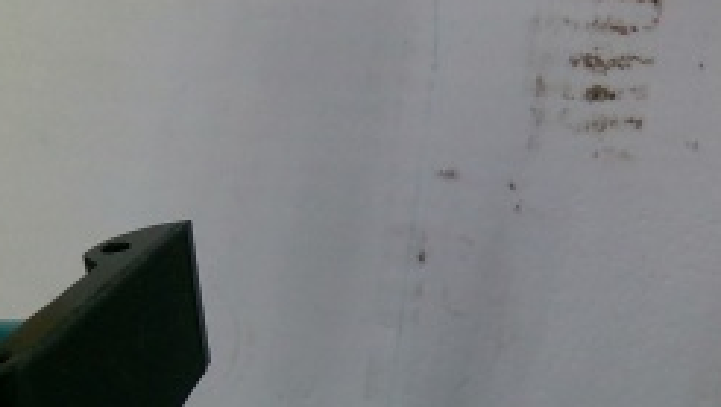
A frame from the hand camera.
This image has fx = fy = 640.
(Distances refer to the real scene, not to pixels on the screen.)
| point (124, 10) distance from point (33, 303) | 122mm |
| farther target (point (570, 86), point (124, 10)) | point (124, 10) |
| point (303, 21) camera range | 243mm |
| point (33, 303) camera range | 271mm |
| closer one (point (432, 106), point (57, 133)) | point (432, 106) |
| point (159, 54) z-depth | 256mm |
